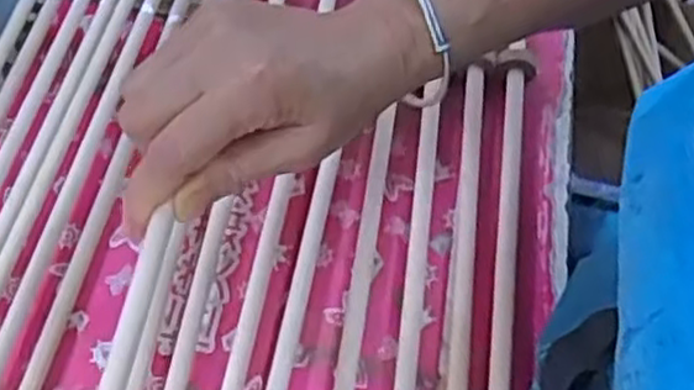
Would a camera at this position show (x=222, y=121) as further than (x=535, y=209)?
No

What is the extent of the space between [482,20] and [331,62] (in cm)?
8.5

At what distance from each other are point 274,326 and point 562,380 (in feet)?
0.481

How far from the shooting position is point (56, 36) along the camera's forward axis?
0.552 meters

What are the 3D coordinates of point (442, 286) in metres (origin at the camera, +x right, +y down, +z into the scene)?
(0.050, 0.050, 0.496)

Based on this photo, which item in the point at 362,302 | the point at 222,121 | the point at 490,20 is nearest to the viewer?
the point at 222,121

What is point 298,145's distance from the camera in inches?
14.82

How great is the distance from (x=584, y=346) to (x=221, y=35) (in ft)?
0.698

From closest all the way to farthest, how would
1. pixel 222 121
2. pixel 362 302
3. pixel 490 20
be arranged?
pixel 222 121
pixel 490 20
pixel 362 302

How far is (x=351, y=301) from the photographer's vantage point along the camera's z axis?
48.2 centimetres

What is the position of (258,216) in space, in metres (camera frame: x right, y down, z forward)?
(-0.052, 0.012, 0.504)

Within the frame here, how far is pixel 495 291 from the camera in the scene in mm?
498

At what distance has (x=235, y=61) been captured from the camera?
0.348m

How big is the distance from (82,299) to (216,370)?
8.5 centimetres

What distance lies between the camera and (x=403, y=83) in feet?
1.308

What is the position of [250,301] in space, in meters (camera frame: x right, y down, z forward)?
(-0.054, 0.058, 0.475)

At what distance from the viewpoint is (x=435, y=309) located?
1.601 ft

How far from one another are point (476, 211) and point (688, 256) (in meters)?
0.264

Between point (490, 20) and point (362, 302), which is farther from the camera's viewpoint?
point (362, 302)

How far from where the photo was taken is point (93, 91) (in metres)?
0.539

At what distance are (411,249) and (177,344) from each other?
14.2 centimetres

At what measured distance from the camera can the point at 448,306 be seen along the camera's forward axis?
48.9cm
